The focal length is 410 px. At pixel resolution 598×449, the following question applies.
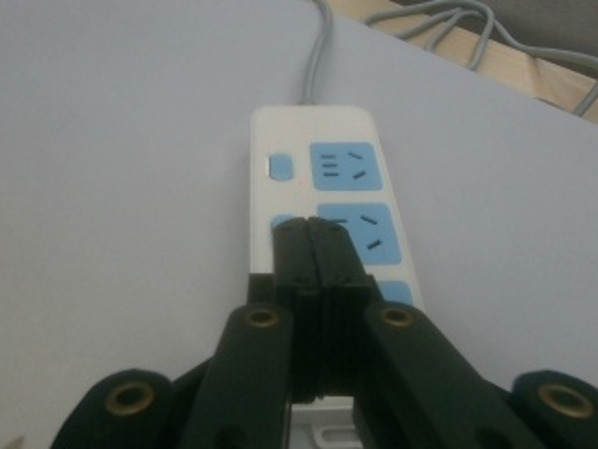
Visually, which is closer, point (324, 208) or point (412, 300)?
point (412, 300)

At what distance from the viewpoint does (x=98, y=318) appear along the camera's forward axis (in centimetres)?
18.4

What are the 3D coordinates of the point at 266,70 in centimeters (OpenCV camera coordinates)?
(-2.5, -11.7, 30.8)

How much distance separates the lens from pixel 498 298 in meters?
0.208

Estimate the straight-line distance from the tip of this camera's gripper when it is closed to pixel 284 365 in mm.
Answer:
55

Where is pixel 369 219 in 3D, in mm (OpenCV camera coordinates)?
(32, -2, 192)

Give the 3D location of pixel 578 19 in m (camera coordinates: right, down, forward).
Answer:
(0.275, -0.202, 0.419)

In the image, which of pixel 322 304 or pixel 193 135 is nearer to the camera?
pixel 322 304

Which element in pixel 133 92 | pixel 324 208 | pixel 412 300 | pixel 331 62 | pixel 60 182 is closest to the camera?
pixel 412 300

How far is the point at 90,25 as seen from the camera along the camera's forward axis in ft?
1.085

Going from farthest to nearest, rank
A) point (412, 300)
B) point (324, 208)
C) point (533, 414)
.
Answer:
point (324, 208)
point (412, 300)
point (533, 414)

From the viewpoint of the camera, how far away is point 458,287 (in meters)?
0.210

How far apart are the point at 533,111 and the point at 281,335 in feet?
0.993

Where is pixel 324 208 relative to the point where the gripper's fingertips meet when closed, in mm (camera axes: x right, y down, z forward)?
(11, -14, 81)

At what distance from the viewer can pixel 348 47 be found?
33.3 centimetres

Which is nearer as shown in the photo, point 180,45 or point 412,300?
point 412,300

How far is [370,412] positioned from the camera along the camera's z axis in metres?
0.071

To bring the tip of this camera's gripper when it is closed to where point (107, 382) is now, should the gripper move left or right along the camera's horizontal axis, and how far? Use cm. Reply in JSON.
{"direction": "left", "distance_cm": 2.9}

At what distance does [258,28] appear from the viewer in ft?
1.121

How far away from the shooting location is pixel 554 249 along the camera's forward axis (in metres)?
0.228

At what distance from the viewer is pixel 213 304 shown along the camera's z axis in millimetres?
193

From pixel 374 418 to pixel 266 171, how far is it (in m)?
0.154

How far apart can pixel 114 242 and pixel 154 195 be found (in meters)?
0.036

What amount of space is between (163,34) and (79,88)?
8.9 cm

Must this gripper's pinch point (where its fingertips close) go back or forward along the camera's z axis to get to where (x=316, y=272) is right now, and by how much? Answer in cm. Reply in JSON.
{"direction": "back", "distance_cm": 2.3}

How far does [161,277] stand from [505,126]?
246mm

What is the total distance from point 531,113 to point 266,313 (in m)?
0.296
